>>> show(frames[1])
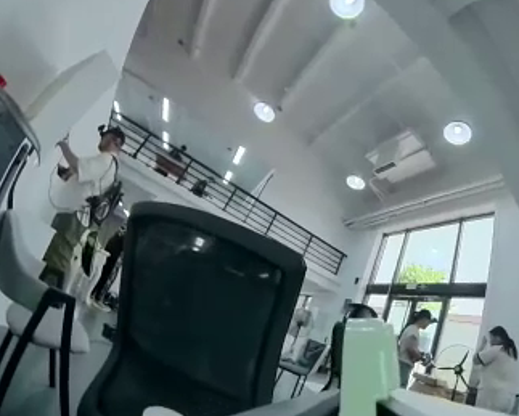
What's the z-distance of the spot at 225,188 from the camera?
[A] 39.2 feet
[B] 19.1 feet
[B] 19.1 feet
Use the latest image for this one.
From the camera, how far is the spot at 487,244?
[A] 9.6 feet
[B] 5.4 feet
[A] 9.6 feet
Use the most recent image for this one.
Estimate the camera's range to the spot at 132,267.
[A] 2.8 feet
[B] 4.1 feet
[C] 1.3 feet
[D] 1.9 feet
[D] 1.9 feet
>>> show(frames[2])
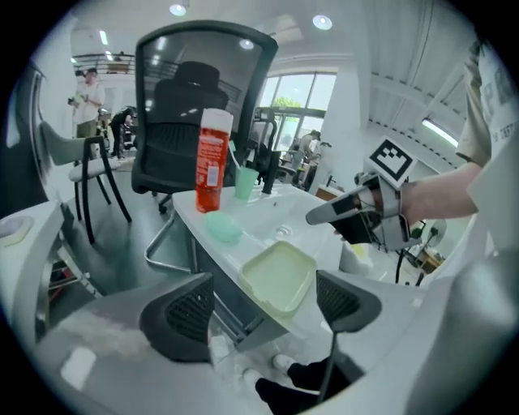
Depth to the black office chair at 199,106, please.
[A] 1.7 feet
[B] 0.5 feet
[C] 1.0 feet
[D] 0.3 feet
[C] 1.0 feet
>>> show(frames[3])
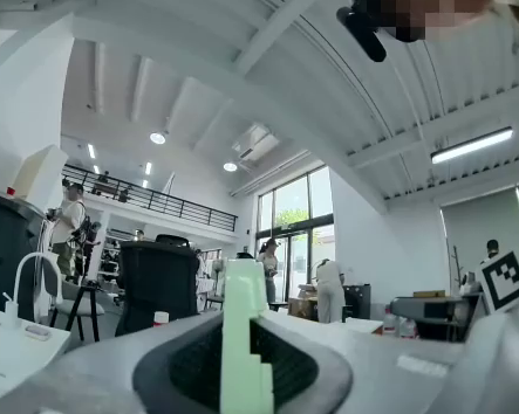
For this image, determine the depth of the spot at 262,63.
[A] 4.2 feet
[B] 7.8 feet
[A] 4.2 feet
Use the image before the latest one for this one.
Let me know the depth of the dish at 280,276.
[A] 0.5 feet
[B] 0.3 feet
[A] 0.5 feet
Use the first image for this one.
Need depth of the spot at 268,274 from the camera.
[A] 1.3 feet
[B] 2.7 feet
[A] 1.3 feet
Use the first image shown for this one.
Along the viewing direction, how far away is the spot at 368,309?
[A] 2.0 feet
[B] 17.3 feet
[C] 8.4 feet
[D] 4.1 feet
[D] 4.1 feet
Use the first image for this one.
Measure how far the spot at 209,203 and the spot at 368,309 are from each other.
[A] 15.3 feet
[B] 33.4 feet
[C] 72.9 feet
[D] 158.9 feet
[A] 15.3 feet
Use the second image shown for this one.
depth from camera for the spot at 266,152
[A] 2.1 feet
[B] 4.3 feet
[B] 4.3 feet
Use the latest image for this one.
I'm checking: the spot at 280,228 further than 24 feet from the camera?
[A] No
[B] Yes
[A] No
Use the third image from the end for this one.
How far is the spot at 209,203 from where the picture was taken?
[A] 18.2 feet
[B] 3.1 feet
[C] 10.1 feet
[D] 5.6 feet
[A] 18.2 feet
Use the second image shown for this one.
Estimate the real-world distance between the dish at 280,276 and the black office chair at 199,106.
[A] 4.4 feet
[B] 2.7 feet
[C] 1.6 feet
[C] 1.6 feet
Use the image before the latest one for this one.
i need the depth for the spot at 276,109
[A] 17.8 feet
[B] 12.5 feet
[B] 12.5 feet
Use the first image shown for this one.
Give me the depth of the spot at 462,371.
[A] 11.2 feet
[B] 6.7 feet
[B] 6.7 feet
